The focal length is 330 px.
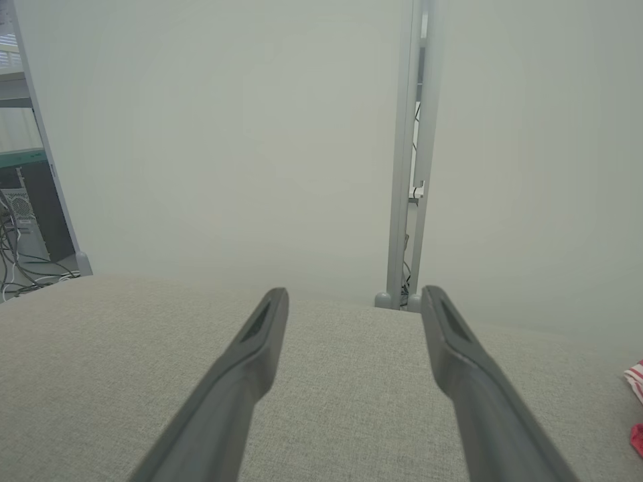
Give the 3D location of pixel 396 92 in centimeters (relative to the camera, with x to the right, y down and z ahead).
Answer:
(14.3, -28.1, 63.6)

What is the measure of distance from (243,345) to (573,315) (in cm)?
77.5

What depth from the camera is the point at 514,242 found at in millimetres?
633

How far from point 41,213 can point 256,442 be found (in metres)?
1.59

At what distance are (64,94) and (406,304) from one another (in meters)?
0.98

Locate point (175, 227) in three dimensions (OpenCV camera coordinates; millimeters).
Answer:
(-379, -32, 904)

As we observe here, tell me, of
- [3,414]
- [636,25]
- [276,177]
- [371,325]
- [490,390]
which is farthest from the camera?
[276,177]

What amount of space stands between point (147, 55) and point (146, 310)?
0.61 metres

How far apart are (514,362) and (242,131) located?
2.248 feet

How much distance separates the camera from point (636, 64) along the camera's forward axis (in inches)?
19.28

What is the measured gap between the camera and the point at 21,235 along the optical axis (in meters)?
1.36

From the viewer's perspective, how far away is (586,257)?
589 millimetres

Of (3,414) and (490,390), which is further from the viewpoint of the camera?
(3,414)

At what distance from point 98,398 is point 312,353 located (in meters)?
0.19

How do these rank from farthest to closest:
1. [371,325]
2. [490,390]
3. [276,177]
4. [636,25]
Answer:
[276,177]
[636,25]
[371,325]
[490,390]

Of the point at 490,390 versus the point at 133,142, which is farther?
the point at 133,142

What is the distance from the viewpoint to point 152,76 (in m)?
0.79

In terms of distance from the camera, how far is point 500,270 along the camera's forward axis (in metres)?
0.66

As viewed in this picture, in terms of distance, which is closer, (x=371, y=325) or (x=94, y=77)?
(x=371, y=325)

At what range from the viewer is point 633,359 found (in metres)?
0.32

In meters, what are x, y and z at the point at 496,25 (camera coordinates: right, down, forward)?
(0.294, -0.364, 0.551)

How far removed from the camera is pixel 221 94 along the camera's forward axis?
29.62 inches

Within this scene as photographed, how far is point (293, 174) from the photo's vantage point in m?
0.75
